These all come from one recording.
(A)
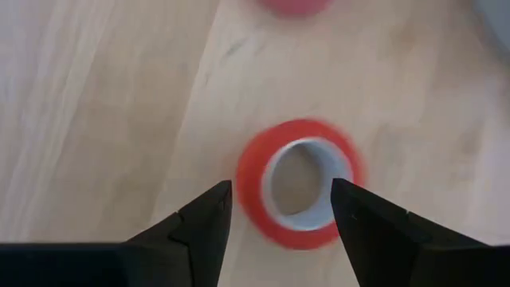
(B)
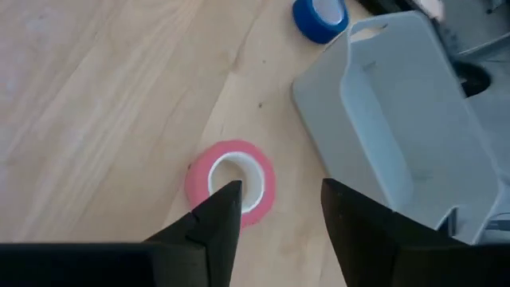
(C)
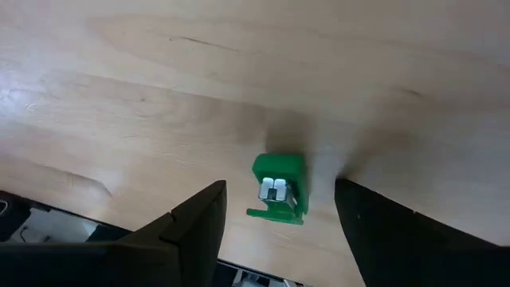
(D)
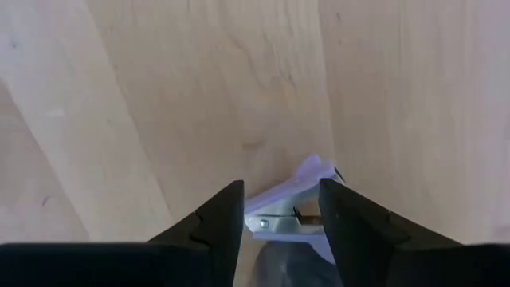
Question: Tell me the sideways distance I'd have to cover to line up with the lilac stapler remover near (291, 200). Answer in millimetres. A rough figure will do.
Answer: 6 right

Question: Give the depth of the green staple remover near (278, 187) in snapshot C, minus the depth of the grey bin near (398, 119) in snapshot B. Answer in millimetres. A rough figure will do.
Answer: -204

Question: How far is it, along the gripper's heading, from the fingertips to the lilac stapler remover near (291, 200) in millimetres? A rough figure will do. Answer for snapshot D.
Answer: 8

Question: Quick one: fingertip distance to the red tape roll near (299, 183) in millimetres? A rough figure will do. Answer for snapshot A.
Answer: 40

